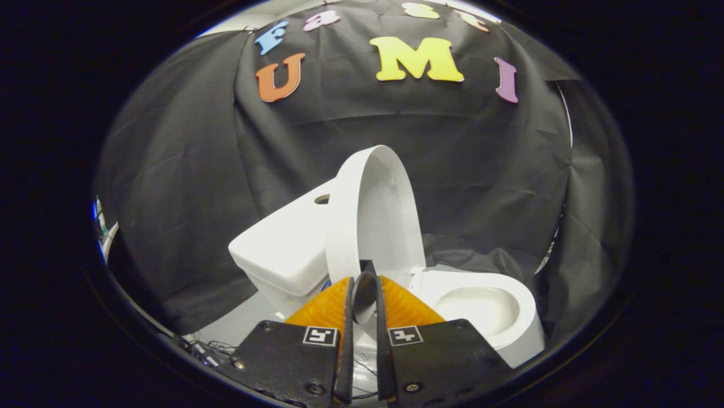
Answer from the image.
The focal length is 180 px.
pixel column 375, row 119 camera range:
0.790 m.
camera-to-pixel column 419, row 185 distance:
0.934 m.
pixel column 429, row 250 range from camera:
1.186 m.
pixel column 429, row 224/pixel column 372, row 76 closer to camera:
Pixel column 372, row 76.
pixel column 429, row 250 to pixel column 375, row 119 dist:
1.001 m.
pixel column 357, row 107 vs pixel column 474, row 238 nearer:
Pixel column 357, row 107.
